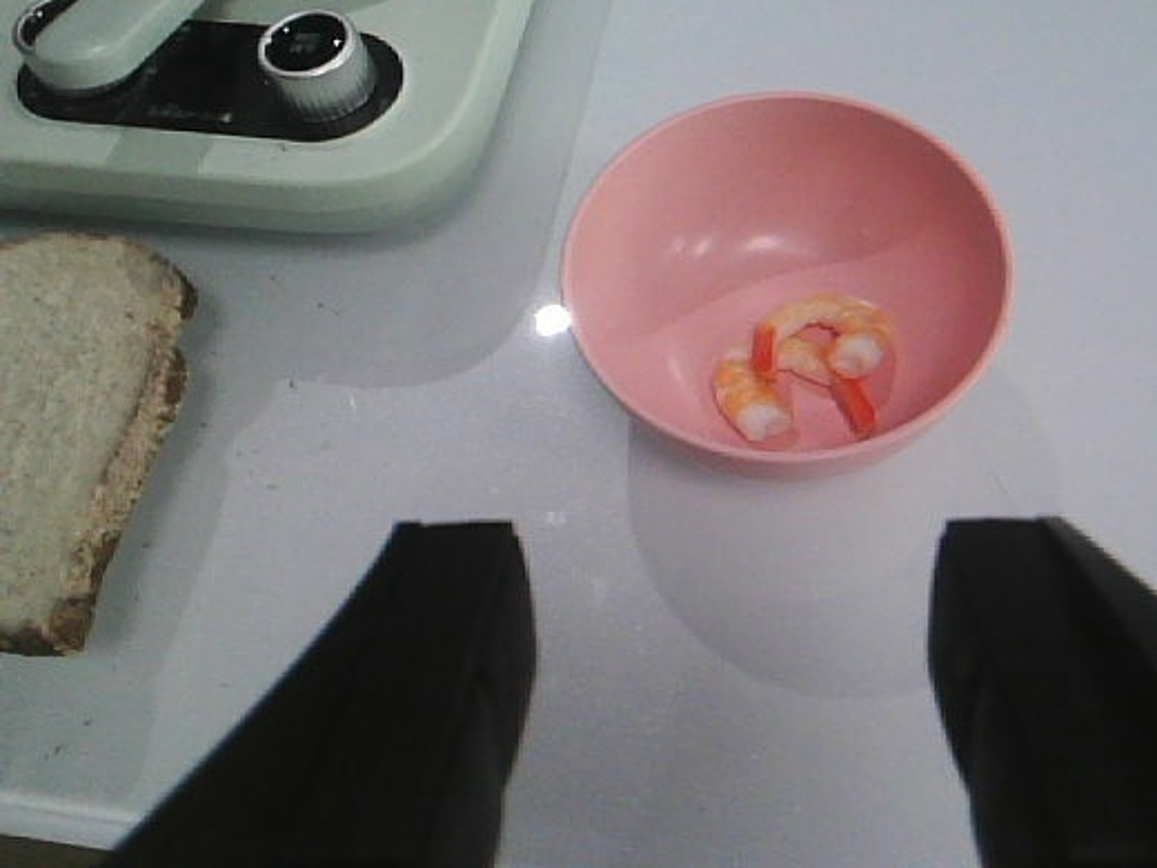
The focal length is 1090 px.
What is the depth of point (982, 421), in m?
0.359
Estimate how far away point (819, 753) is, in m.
0.306
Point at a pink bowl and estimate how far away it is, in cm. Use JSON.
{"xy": [759, 201], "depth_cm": 37.4}
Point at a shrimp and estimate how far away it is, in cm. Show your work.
Location: (748, 399)
Opposite edges: (719, 363), (777, 433)
Apparent size = sqrt((777 - 719)^2 + (433 - 363)^2) = 91 px
True size ≈ 3.1 cm
Depth = focal length * true size / apparent size = 1090 * 3.1 / 91 = 37.1 cm
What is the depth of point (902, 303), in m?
0.360
